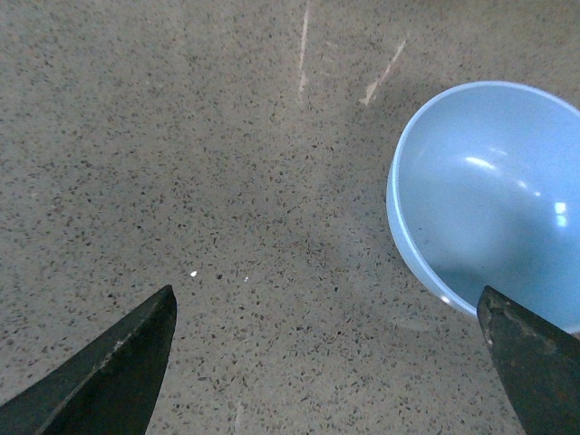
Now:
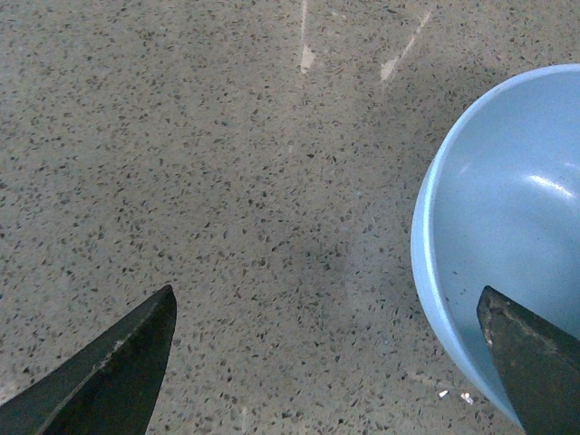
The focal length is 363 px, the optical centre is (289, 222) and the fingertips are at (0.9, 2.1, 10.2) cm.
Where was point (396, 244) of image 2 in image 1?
[378, 209]
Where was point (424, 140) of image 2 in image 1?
[397, 136]
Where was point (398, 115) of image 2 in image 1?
[378, 118]
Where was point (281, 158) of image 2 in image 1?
[292, 147]
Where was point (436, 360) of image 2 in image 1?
[408, 290]
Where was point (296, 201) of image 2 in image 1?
[304, 178]
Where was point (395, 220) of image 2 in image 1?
[377, 192]
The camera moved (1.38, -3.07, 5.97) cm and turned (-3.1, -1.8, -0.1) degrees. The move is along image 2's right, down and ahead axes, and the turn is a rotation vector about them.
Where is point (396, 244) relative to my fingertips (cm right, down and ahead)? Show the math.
Same point in image 1: (378, 209)
Lens distortion: small
Without the rotation = (378, 209) rotated by (3.1, 1.8, 0.1) degrees = (391, 189)
Disparity in y = 189 - 244 = -55 px
Pixels from centre = 189 - 222 = -33 px
Depth = (focal length * move down - pixels from centre * move ahead) / disparity = (363 * (-3.07) - (-33) * 5.97) / (-55) = (-1114.41 - (-197.01)) / (-55) = -917.4 / (-55) = 16.7 cm
Right of the camera = (x - centre x) * depth / focal length = (396 - 289) * 16.7 / 363 = 4.9 cm
Down from the camera = (y - centre y) * depth / focal length = (244 - 222) * 16.7 / 363 = 1.0 cm
From the fingertips = (right, down, depth) - fingertips = (4.9, 1.0, 16.7) - (0.9, 2.1, 10.2) = (4.0, -1.1, 6.5) cm
Would the fingertips close on that exact spot? no
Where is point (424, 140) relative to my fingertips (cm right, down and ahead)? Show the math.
Same point in image 1: (397, 136)
Lens distortion: small
Without the rotation = (397, 136) rotated by (3.1, 1.8, 0.1) degrees = (411, 114)
Disparity in y = 114 - 140 = -26 px
Pixels from centre = 114 - 222 = -108 px
Depth = (focal length * move down - pixels from centre * move ahead) / disparity = (363 * (-3.07) - (-108) * 5.97) / (-26) = (-1114.41 - (-644.76)) / (-26) = -469.65 / (-26) = 18.1 cm
Right of the camera = (x - centre x) * depth / focal length = (424 - 289) * 18.1 / 363 = 6.7 cm
Down from the camera = (y - centre y) * depth / focal length = (140 - 222) * 18.1 / 363 = -4.1 cm
From the fingertips = (right, down, depth) - fingertips = (6.7, -4.1, 18.1) - (0.9, 2.1, 10.2) = (5.8, -6.2, 7.9) cm
Would the fingertips close on that exact spot? no
